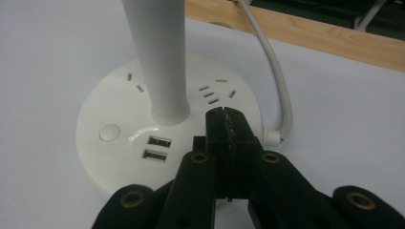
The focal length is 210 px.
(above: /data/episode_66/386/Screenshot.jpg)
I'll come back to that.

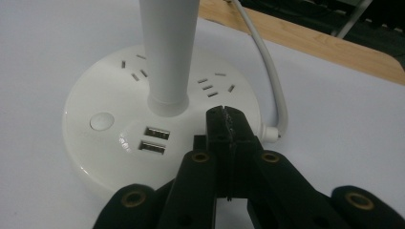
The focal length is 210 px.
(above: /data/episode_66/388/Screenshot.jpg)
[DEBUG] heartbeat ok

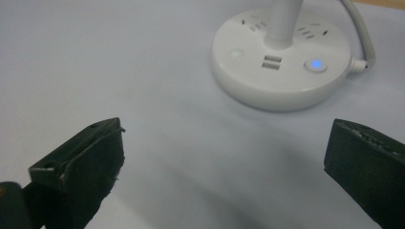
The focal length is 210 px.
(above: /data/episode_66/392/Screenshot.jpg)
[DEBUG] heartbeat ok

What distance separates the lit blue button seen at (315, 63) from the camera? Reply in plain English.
0.16 metres or so.

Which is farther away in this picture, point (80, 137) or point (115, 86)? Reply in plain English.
Point (115, 86), I'd say.

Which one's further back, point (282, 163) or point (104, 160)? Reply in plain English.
Point (282, 163).

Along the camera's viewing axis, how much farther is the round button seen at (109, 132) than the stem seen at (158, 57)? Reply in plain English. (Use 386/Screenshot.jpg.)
0.04 metres more distance.

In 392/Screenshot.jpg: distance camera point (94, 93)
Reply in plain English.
Somewhere near 0.21 metres.

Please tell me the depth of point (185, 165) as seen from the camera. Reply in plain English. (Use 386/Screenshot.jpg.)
It's about 0.07 metres away.

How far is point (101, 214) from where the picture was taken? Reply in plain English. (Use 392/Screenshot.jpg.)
About 0.14 metres.

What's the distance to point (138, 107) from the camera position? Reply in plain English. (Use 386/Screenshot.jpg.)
Somewhere near 0.13 metres.

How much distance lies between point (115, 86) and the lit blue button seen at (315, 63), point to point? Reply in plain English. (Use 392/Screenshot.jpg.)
My estimate is 0.18 metres.

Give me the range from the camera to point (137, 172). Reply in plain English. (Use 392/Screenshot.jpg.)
Looks like 0.16 metres.

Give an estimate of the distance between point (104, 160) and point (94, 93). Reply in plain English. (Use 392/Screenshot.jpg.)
The distance is about 0.16 metres.

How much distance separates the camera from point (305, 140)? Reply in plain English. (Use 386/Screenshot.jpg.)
Roughly 0.16 metres.

